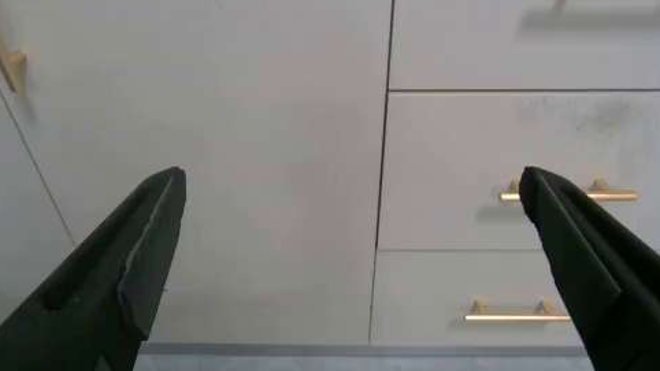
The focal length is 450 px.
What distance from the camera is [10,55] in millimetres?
482

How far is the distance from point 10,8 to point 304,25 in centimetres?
30.4

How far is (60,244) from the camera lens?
2.196ft

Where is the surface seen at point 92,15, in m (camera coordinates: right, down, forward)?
(-0.248, -0.177, 0.461)

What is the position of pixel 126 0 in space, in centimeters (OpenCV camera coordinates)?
(-20.8, -18.9, 45.3)

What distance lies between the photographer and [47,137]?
0.548 m

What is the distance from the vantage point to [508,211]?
0.641 m

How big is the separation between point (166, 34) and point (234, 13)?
0.080 m

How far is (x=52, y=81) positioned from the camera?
0.505m

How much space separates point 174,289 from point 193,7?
46.8 centimetres

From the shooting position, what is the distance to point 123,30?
47.2 centimetres

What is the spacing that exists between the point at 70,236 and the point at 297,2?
483 millimetres

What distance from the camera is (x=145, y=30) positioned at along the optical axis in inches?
18.59

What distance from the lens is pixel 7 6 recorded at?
1.484 ft

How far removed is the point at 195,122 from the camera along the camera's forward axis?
1.782 feet

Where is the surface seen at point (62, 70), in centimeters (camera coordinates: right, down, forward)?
(-30.2, -13.0, 49.8)
